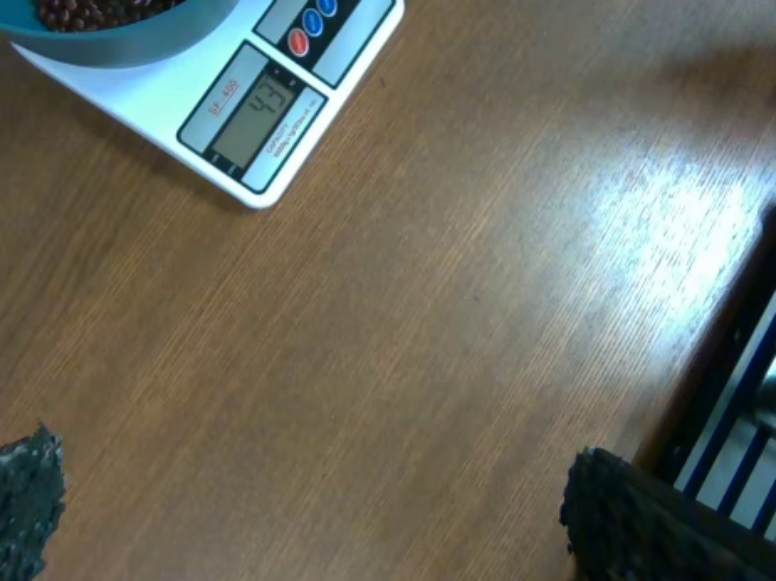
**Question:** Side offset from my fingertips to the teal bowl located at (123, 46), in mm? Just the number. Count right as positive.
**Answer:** -85

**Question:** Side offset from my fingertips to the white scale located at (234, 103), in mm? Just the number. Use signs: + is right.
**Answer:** -48

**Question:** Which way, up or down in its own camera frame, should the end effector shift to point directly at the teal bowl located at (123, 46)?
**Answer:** up

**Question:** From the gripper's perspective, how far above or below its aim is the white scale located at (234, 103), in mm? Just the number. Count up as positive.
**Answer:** +28

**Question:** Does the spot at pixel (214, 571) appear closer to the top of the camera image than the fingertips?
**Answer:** No

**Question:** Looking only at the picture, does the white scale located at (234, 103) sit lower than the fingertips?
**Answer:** No

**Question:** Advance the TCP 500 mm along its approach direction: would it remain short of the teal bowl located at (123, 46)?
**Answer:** No

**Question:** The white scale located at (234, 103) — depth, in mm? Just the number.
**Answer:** 295

